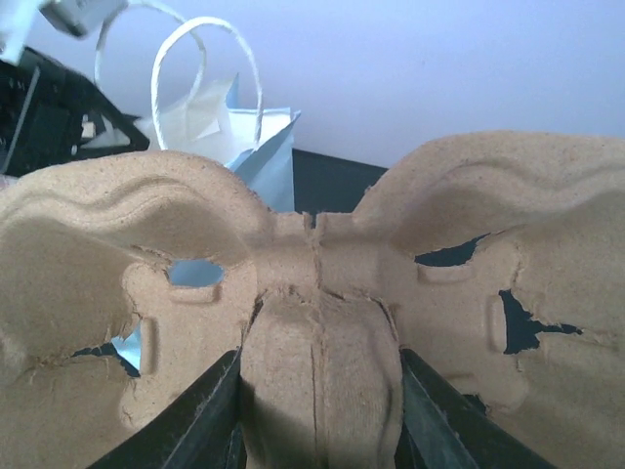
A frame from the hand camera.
### By how much does the camera's distance to pixel (231, 319) exceed its distance to pixel (157, 178)? (in inches)
1.0 inches

### what is distance of pixel (568, 106) to the camera
(in inches)
21.7 inches

### Taking pixel (450, 402) as the closer one, how much farther is pixel (58, 448)? (in inches)
1.6 inches

### Distance of pixel (377, 198) from camera < 1.3 inches? Write 1 for yes and 0 for no.
0

